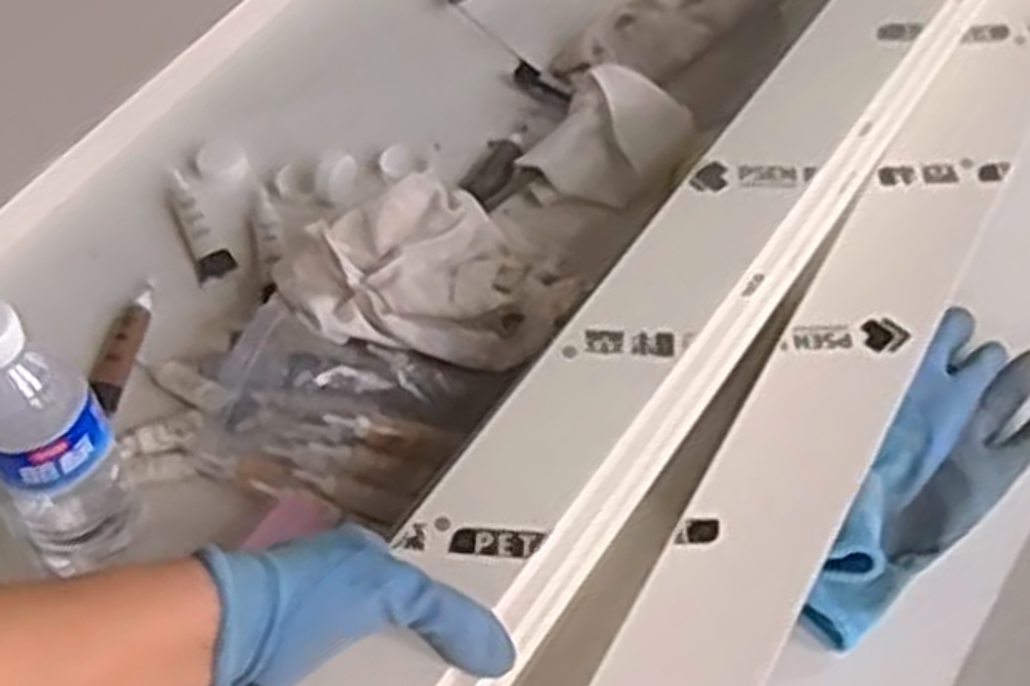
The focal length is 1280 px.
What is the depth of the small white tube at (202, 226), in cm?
88.8
